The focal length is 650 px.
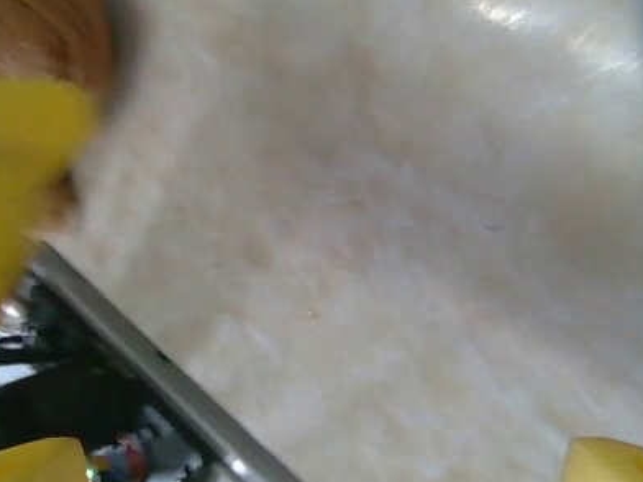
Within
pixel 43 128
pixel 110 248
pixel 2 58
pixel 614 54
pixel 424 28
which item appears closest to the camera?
pixel 43 128

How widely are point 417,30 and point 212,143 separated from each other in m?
0.131

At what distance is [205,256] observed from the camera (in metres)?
0.358

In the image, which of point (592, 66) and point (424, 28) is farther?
point (424, 28)

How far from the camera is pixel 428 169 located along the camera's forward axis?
266mm

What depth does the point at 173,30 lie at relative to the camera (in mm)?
345

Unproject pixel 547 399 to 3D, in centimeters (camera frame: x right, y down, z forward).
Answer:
(8.8, 6.1, 25.1)

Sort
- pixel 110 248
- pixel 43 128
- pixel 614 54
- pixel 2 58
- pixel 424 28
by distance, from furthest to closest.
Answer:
1. pixel 110 248
2. pixel 2 58
3. pixel 424 28
4. pixel 614 54
5. pixel 43 128

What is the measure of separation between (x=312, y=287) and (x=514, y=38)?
14.6 cm

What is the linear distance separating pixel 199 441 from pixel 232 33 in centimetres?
23.1

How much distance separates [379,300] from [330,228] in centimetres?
4.1

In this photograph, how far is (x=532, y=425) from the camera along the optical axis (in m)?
0.257

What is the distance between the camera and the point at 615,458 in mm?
82

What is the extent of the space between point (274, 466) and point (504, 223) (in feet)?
0.623

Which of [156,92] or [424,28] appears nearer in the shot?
[424,28]

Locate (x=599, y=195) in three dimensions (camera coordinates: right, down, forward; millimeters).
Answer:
(98, -16, 227)

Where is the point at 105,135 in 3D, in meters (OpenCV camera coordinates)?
(-0.133, -0.065, 0.397)

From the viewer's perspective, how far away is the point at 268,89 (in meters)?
0.312

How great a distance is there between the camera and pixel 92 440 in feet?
1.295

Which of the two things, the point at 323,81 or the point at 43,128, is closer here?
the point at 43,128

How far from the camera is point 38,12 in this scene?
0.310 meters

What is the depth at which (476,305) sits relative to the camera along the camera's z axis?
26.3 centimetres

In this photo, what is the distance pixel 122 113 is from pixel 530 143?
24.7 centimetres
